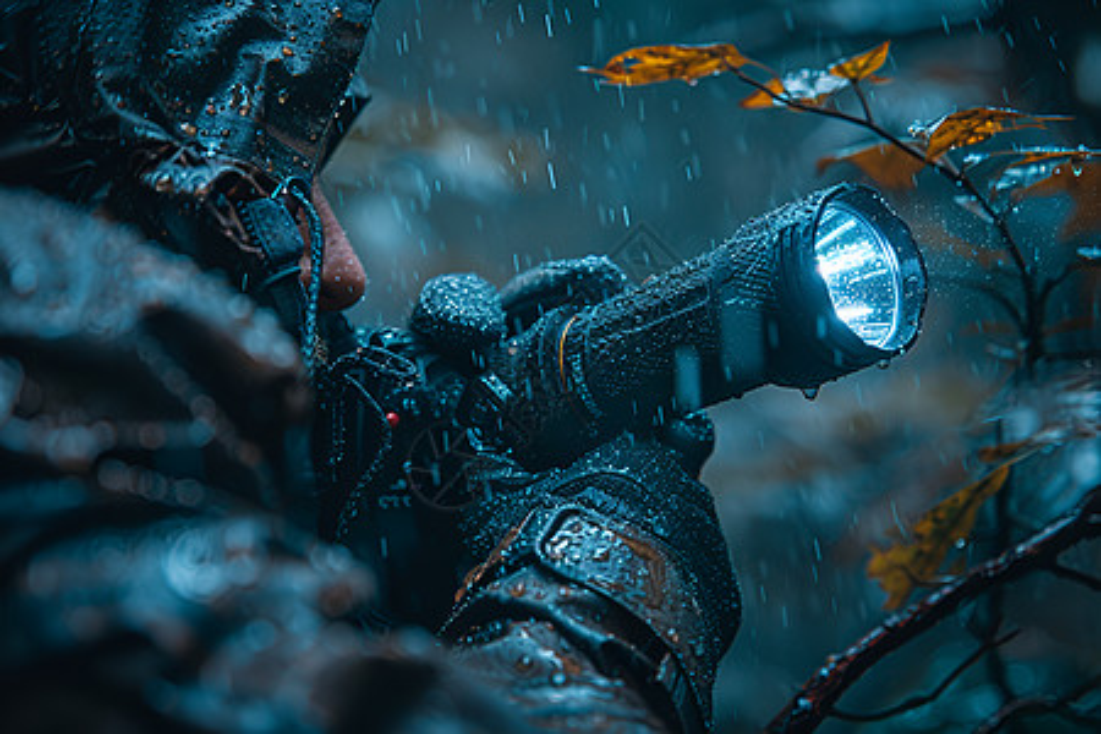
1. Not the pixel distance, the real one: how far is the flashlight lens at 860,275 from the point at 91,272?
20.4 centimeters
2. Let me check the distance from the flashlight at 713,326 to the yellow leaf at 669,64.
8.4 centimeters
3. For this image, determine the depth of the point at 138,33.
25.7 centimeters
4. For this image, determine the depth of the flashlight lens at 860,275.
25.9 centimeters
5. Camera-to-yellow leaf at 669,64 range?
27.0 centimeters
